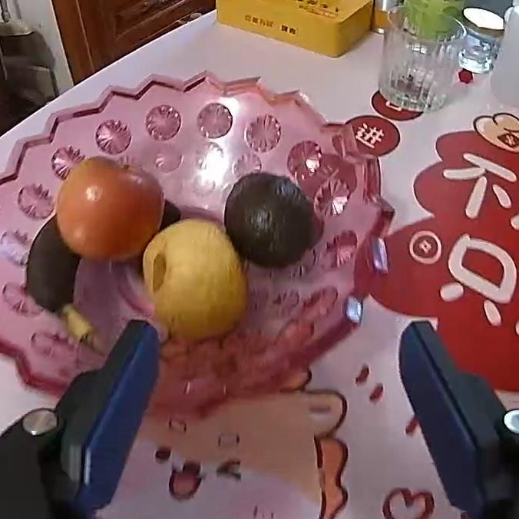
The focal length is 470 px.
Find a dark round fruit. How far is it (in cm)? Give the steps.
Location: (270, 219)
Edges: (269, 173), (269, 267)
Size in the image = 267 − 173 = 94 px
True size ≈ 6.0 cm
Distance from the camera = focal length × true size ÷ size in the image = 470 × 6.0 ÷ 94 = 30.0 cm
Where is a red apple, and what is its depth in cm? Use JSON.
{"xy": [108, 205], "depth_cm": 26.4}
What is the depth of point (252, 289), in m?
0.307
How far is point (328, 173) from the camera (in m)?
0.330
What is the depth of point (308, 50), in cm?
53.5
